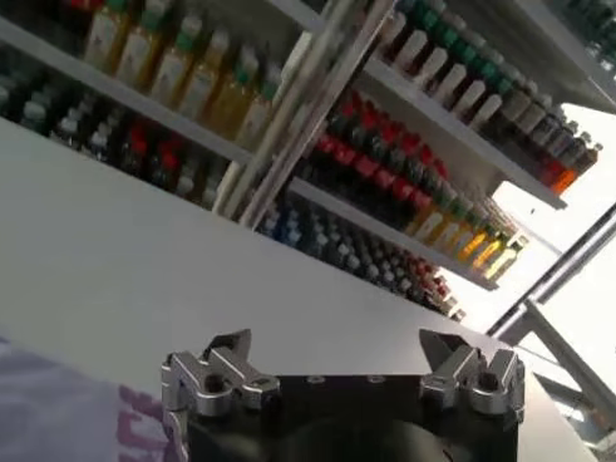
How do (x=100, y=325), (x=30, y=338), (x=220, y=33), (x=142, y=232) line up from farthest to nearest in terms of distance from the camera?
(x=220, y=33), (x=142, y=232), (x=100, y=325), (x=30, y=338)

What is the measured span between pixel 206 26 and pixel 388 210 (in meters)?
0.688

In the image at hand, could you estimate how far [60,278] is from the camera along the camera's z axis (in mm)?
330

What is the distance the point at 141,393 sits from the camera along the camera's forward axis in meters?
0.291

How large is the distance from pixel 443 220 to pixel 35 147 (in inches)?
43.88

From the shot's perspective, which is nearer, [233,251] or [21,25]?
[233,251]

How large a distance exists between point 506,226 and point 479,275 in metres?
0.187

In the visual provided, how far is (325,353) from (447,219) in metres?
0.955

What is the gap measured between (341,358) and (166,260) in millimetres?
218

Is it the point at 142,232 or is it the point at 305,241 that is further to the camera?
the point at 305,241

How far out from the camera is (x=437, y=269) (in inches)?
66.21

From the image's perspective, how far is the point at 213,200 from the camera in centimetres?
111.8

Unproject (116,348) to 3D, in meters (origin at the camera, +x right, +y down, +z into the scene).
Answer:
(-0.144, 0.088, 0.310)

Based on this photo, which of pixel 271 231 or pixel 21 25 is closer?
pixel 21 25

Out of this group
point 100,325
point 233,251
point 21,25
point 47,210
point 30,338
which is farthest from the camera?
point 21,25

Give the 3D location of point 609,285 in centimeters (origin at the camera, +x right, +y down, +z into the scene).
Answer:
(177.1, 32.1, 238.9)

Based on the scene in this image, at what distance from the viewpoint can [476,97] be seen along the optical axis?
3.741ft

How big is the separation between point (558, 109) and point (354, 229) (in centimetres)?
73.1

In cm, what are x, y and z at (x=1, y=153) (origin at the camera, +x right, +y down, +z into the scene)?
(-29.6, -7.4, 40.1)

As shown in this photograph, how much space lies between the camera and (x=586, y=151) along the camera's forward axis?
4.239ft

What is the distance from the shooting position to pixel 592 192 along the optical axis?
1.661 m

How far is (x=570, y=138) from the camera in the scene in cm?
126.5

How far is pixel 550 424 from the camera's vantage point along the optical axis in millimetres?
648
